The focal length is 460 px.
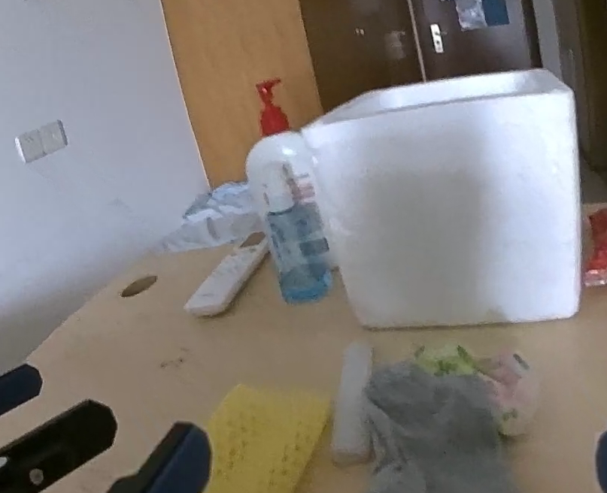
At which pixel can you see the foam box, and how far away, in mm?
(462, 211), 279 mm

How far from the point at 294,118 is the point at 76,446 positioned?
5.540 feet

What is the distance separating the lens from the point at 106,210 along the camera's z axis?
57.62 inches

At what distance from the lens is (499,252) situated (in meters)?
0.282

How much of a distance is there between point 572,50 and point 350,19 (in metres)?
1.764

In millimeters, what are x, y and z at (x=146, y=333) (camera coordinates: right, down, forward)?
(-173, 88, 473)

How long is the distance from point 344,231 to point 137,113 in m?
1.532

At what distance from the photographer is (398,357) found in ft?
1.023

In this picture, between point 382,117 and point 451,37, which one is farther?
point 451,37

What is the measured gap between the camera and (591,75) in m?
2.288

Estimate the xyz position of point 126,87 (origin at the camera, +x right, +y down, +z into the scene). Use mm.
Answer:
(-673, -587, 1553)

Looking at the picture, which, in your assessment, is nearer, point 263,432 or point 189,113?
point 263,432

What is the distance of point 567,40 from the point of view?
273.8 cm

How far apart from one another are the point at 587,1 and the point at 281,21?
189.5 cm

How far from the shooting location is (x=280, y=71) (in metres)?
1.659

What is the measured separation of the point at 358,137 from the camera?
28.4 centimetres

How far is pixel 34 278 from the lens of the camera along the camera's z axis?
3.894 feet
